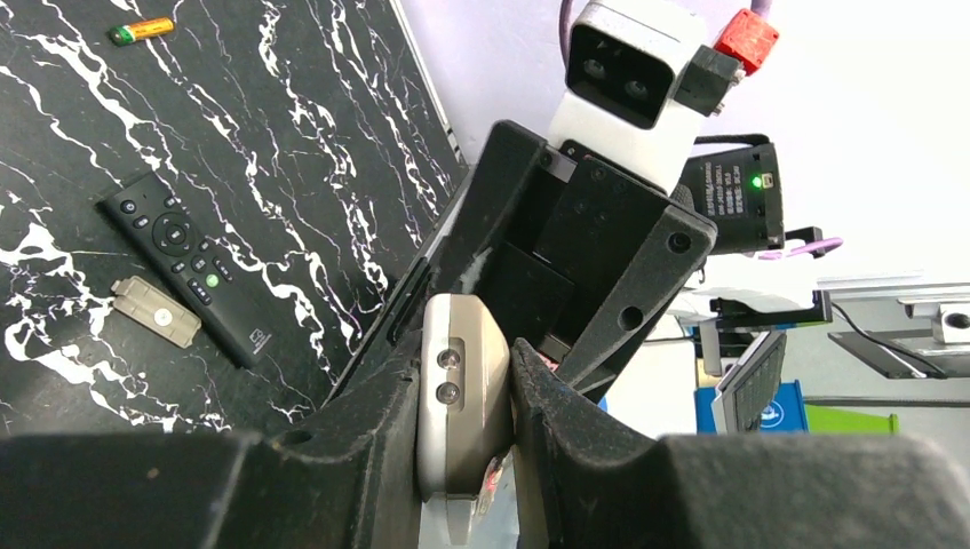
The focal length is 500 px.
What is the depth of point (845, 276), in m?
0.744
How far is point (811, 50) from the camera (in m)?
0.573
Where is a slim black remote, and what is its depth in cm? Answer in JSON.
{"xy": [146, 212], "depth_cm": 31.2}
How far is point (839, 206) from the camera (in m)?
0.692
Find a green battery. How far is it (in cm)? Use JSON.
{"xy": [126, 34], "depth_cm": 31.7}
